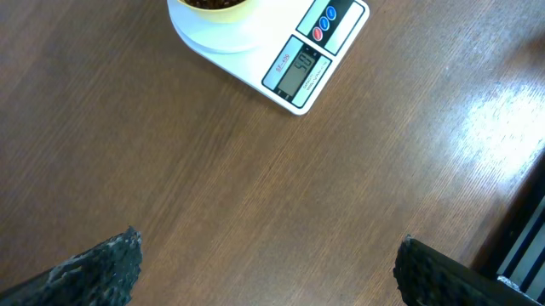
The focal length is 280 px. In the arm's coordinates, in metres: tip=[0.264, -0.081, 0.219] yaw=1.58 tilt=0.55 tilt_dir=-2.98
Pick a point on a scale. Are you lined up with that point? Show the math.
Scale: at (281, 49)
Where the gripper would land: (289, 198)
Gap right in the image ≈ -0.009 m
Gap up in the image ≈ 0.169 m
Image right, in the arm's axes = (cos(yaw), sin(yaw)) = (cos(1.58), sin(1.58)) = (-0.009, 1.000)
Image up, in the arm's axes = (-sin(yaw), cos(yaw)) = (-1.000, -0.009)
Move = gap right × image right + gap up × image up = -0.009 × (-0.009, 1.000) + 0.169 × (-1.000, -0.009) = (-0.169, -0.011) m
Goal = tip + move = (0.264, -0.081) + (-0.169, -0.011) = (0.095, -0.092) m
Distance to move = √((-0.169)² + (-0.011)²) = 0.169 m
Lined up (within 0.02 m)? 0.169 ≥ 0.02, so no
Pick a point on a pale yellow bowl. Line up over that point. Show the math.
Pale yellow bowl: at (230, 15)
Where the gripper would land: (289, 198)
Gap right in the image ≈ -0.055 m
Gap up in the image ≈ 0.180 m
Image right, in the arm's axes = (cos(yaw), sin(yaw)) = (cos(1.58), sin(1.58)) = (-0.009, 1.000)
Image up, in the arm's axes = (-sin(yaw), cos(yaw)) = (-1.000, -0.009)
Move = gap right × image right + gap up × image up = -0.055 × (-0.009, 1.000) + 0.180 × (-1.000, -0.009) = (-0.180, -0.057) m
Goal = tip + move = (0.264, -0.081) + (-0.180, -0.057) = (0.084, -0.138) m
Distance to move = √((-0.180)² + (-0.057)²) = 0.189 m
Lined up before moving (within 0.02 m)? 0.189 ≥ 0.02, so no
